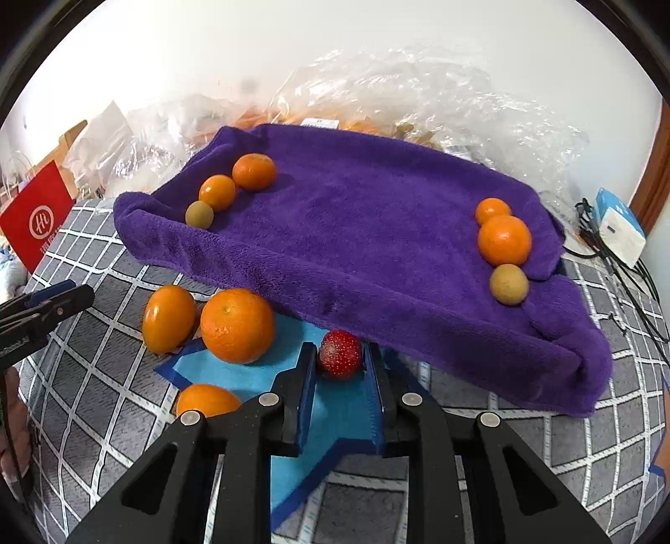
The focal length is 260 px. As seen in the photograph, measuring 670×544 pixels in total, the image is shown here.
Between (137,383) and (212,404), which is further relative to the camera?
(137,383)

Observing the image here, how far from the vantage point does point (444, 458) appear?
5.1cm

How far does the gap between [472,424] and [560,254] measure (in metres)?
0.16

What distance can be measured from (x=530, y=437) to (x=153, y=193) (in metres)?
0.32

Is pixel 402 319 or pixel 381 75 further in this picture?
pixel 381 75

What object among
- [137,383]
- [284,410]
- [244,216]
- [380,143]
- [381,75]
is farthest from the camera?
[381,75]

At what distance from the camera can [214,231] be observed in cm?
18.3

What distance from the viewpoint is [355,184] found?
0.754 feet

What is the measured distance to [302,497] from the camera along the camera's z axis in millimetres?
84

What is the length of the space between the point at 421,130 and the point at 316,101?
5.96 inches

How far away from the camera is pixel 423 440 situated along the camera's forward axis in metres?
0.06

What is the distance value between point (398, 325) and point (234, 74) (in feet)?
1.63

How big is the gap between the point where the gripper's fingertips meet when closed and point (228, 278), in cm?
7.8

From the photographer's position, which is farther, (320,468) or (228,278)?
(228,278)

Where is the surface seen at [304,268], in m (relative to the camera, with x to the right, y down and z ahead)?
(-0.016, -0.008, 0.119)

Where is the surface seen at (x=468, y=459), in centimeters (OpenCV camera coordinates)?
(4.1, 5.6, 6.1)

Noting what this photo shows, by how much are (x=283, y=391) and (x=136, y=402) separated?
10.1cm

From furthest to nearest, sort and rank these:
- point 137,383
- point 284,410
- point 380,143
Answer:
point 380,143 > point 137,383 > point 284,410

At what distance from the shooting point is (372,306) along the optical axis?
115 mm

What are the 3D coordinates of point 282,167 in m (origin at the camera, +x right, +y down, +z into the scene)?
(-0.062, -0.126, 0.252)

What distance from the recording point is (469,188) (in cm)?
22.8

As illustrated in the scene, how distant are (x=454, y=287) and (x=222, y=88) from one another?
50.9 cm

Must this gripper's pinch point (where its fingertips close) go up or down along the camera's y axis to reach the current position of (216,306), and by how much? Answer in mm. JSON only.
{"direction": "up", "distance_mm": 26}

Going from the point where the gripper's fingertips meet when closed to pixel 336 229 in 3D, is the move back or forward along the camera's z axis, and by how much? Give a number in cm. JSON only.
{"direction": "forward", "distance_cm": 5.7}

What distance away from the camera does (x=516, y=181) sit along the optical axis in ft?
0.68

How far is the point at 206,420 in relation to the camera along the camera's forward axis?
6.6cm

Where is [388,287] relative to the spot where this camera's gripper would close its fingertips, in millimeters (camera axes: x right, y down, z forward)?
(28, -35, 26)
